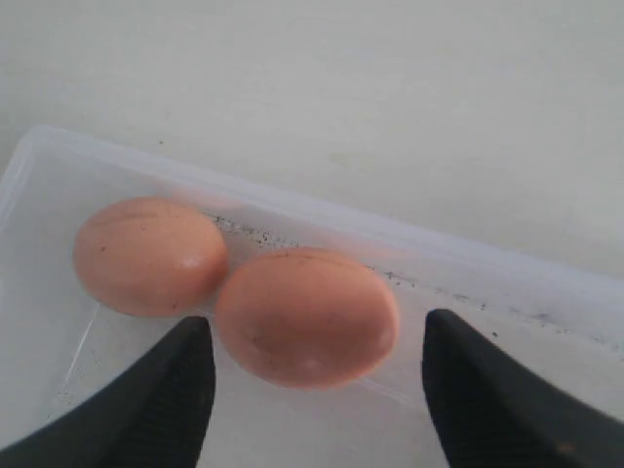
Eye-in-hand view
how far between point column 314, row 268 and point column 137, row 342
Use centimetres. My estimate is 9.8 centimetres.
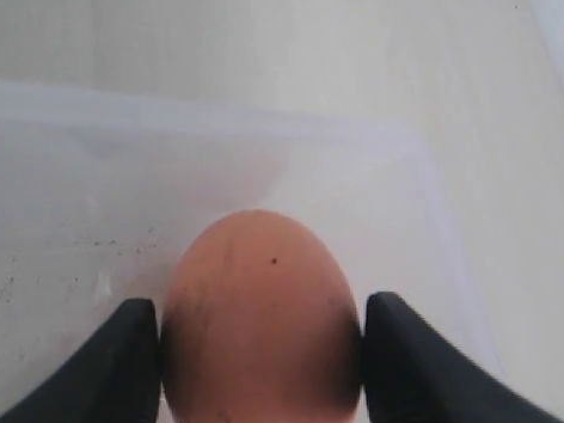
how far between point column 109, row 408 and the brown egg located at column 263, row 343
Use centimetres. My estimate is 2.8 centimetres.
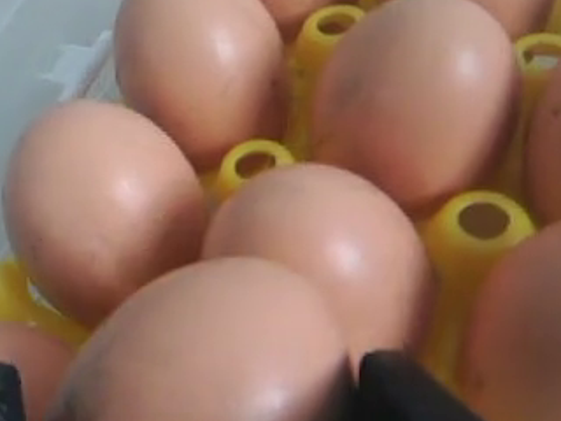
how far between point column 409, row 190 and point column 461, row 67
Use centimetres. My estimate is 2.6 centimetres.
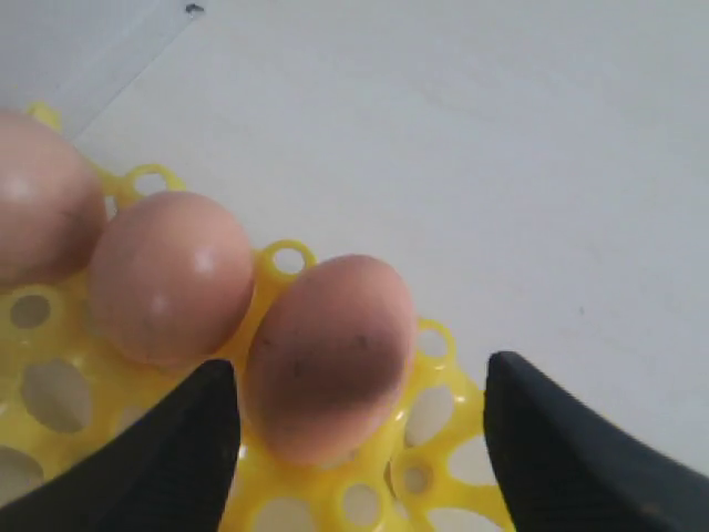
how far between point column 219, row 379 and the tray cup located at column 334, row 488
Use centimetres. My estimate is 6.4 centimetres.
